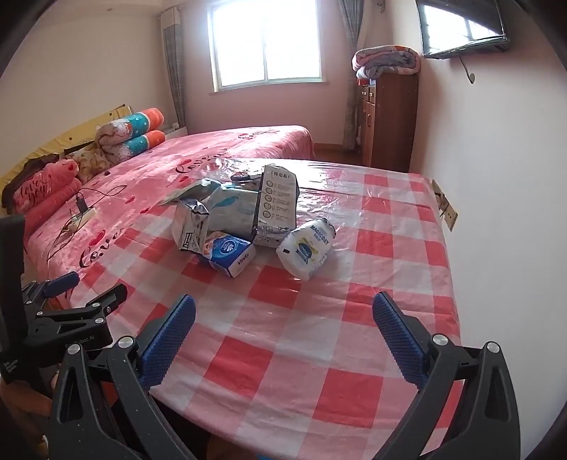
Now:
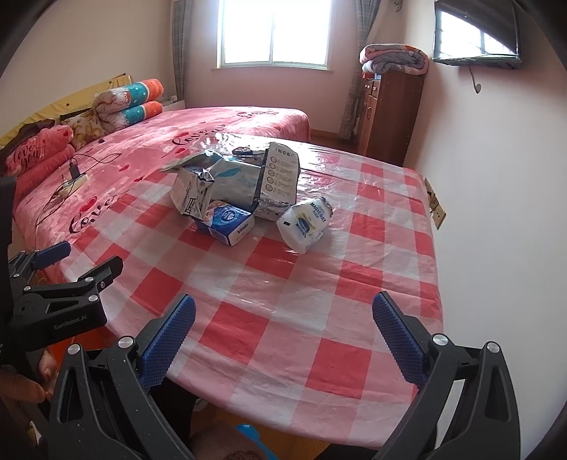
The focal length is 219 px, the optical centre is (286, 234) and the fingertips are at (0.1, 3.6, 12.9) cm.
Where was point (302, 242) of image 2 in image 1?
[304, 269]
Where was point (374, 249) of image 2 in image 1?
[382, 267]
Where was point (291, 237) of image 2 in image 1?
[292, 266]
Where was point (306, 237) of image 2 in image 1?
[308, 263]
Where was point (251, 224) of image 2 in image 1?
[251, 254]
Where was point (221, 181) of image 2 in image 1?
[218, 211]
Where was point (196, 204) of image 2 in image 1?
[193, 238]
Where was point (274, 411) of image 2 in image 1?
[280, 443]
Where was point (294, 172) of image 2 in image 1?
[292, 194]
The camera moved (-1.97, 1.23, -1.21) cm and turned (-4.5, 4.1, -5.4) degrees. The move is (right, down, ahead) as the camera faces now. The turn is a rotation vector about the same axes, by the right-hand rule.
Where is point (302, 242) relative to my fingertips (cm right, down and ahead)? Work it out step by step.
Same point in image 1: (304, 269)
Lens distortion: small
Without the rotation = (304, 269) rotated by (4.5, -4.1, 5.4) degrees = (286, 252)
Disparity in x = 286 - 302 = -16 px
Pixels from centre = 286 - 286 = 0 px
Depth = (focal length * move right - pixels from centre * move ahead) / disparity = (219 * (-1.97) - 0 * (-1.21)) / (-16) = (-431.43 - 0) / (-16) = -431.43 / (-16) = 27.0 cm
Right of the camera = (x - centre x) * depth / focal length = (302 - 286) * 27.0 / 219 = 2.0 cm
Down from the camera = (y - centre y) * depth / focal length = (242 - 234) * 27.0 / 219 = 1.0 cm
From the fingertips = (right, down, depth) - fingertips = (2.0, 1.0, 27.0) - (0.1, 3.6, 12.9) = (1.9, -2.6, 14.1) cm
Would closing now pinch that exact spot? no
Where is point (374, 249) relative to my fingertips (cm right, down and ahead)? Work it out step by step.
Same point in image 1: (382, 267)
Lens distortion: too large to triangulate
Estimated depth: about 29.5 cm
Right of the camera: about 12.6 cm
Down from the camera: about 2.2 cm
From the fingertips = (right, down, depth) - fingertips = (12.6, 2.2, 29.5) - (0.1, 3.6, 12.9) = (12.5, -1.4, 16.6) cm
Would closing now pinch that exact spot? no
